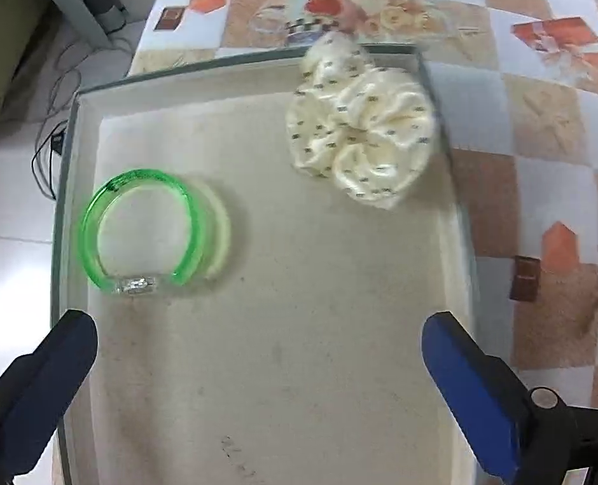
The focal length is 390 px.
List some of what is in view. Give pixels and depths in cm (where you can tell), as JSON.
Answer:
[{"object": "cream polka-dot scrunchie", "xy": [362, 129], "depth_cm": 17.8}, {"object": "green bangle", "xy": [89, 225]}, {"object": "shallow grey-rimmed tray", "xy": [61, 211], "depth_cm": 19.2}]

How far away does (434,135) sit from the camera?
147mm

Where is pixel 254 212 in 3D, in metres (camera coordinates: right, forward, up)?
(-0.024, 0.212, 0.016)

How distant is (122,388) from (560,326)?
25.6 centimetres

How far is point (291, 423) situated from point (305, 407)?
0.012 metres

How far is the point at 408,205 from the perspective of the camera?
21.0 cm

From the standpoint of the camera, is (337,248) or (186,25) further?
(186,25)

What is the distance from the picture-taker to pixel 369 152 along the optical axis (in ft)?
0.593

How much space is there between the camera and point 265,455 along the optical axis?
0.186m

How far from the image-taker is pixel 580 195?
207mm

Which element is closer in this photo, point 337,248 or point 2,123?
point 337,248

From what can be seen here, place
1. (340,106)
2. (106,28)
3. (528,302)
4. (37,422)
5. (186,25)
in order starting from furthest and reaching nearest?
(106,28), (186,25), (528,302), (340,106), (37,422)

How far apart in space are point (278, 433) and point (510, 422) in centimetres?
14.7

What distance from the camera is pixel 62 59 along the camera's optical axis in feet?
3.012

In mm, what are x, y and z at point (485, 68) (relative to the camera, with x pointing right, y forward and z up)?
(131, 228, 114)

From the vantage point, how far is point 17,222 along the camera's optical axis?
83.1 cm

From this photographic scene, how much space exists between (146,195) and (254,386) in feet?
0.410

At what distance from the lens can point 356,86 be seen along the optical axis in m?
0.167
